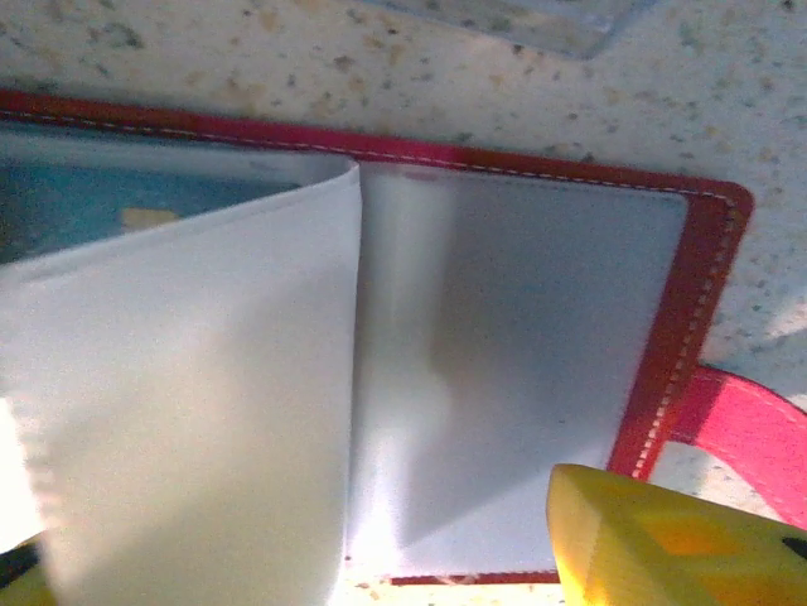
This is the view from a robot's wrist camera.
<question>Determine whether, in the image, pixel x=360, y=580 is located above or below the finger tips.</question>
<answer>Below</answer>
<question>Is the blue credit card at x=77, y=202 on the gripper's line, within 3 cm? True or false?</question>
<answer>False</answer>
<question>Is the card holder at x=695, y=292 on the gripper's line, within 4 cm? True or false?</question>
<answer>False</answer>
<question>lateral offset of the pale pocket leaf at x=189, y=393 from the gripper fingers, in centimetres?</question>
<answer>2.8 cm left</answer>
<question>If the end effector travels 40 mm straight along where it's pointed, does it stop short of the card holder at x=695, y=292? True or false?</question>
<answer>False</answer>
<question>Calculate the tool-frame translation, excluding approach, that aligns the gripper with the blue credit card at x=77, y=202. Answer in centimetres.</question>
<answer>5.4 cm left; 5.3 cm up</answer>
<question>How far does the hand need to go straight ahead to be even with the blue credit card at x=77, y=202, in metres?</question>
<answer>0.009 m</answer>
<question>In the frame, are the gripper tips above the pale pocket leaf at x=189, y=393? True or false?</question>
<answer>False</answer>
